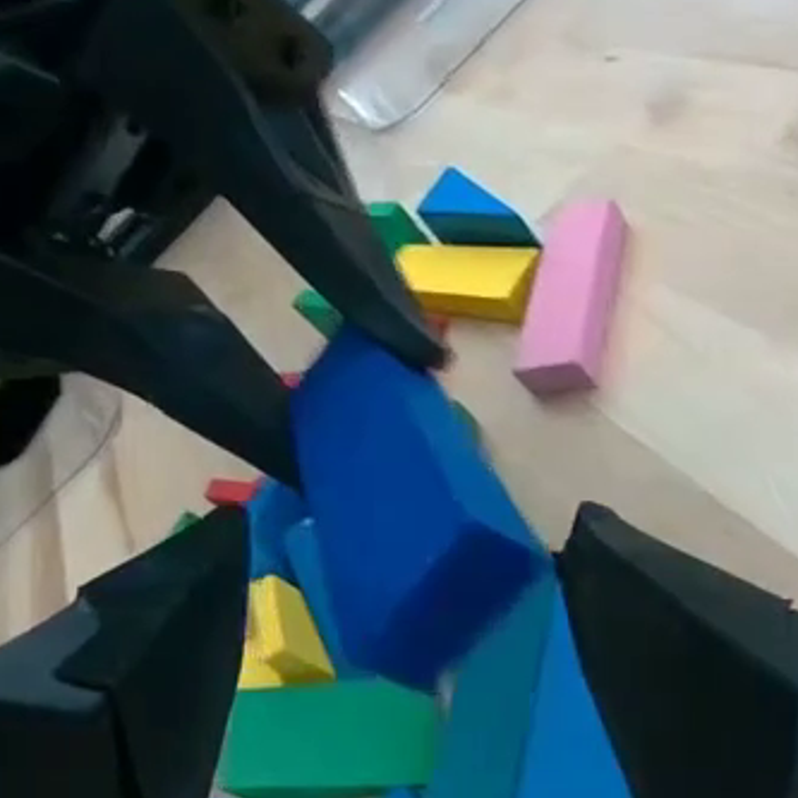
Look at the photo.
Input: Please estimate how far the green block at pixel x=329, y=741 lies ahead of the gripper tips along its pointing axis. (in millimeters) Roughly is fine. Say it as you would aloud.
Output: seventy-nine millimetres
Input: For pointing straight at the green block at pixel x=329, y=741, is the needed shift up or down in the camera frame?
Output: down
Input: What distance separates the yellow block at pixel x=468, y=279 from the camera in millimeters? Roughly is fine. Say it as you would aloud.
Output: three hundred one millimetres
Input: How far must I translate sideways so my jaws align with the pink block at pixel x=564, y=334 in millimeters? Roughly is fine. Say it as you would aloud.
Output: sixty-one millimetres right
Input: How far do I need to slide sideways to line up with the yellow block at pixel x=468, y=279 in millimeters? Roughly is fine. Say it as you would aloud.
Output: thirty-seven millimetres right
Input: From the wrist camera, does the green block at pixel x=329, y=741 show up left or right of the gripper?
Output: left
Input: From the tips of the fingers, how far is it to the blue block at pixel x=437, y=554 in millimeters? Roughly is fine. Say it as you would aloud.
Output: twenty millimetres
